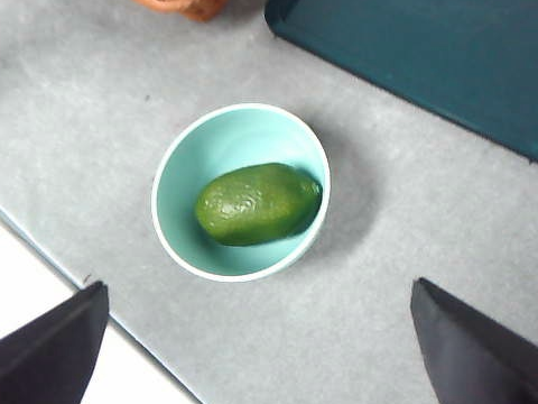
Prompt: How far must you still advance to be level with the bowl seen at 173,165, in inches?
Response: About 8.7 in, forward only.

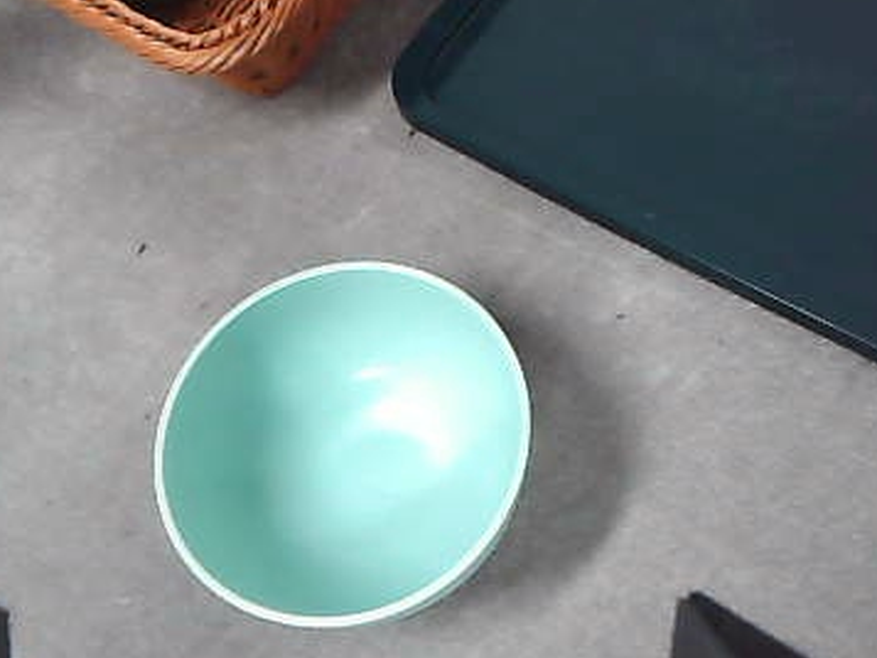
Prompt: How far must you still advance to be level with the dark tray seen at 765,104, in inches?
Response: About 12.0 in, forward only.

